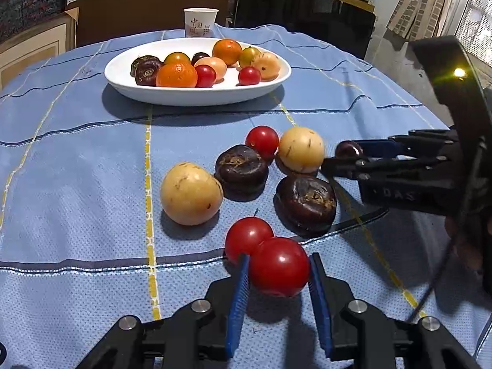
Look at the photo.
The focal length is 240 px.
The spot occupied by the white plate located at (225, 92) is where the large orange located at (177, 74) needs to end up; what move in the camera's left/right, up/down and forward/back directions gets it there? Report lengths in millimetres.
52 millimeters to the right, 24 millimeters down and 5 millimeters forward

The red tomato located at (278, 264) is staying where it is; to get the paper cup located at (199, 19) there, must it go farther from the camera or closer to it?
closer

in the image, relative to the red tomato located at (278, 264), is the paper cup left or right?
left

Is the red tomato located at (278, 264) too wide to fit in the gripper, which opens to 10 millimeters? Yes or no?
yes

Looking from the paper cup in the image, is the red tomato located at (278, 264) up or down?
down

